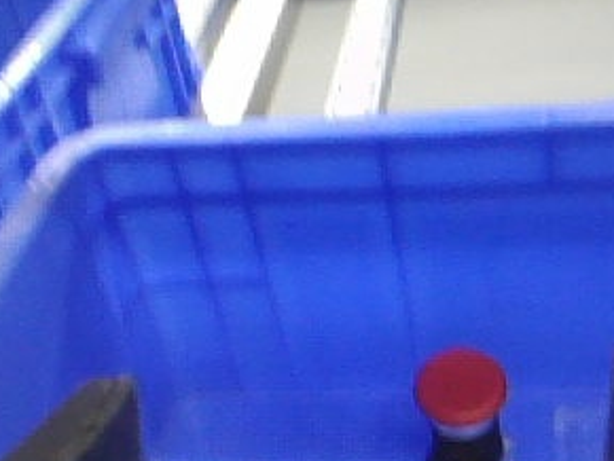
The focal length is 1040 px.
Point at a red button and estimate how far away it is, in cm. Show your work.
Position in the image: (464, 383)
Endpoints: (416, 388), (507, 388)
Apparent span = 507 - 416 = 91 px
Real span ~ 3.7 cm
Depth = focal length * real span / apparent span = 1040 * 3.7 / 91 = 42.3 cm
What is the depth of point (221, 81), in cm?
79.9
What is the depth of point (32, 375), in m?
0.405
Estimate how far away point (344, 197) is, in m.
0.457
